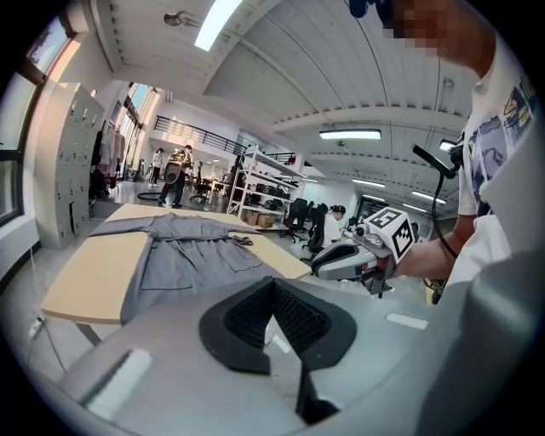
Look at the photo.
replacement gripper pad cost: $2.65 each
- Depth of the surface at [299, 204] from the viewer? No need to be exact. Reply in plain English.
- In camera coordinates, the surface at [299, 204] has a depth of 308 centimeters.
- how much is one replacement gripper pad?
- $2.65 each
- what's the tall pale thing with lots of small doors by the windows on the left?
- It's a set of lockers.
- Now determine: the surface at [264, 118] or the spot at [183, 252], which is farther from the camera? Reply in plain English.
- When the surface at [264, 118] and the spot at [183, 252] are compared by camera distance, the farther is the surface at [264, 118].
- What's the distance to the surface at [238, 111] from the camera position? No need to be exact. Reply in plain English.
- The depth at the surface at [238, 111] is 237 centimeters.
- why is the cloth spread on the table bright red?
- It isn't red, the cloth on the table is grey.
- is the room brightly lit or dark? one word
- Bright
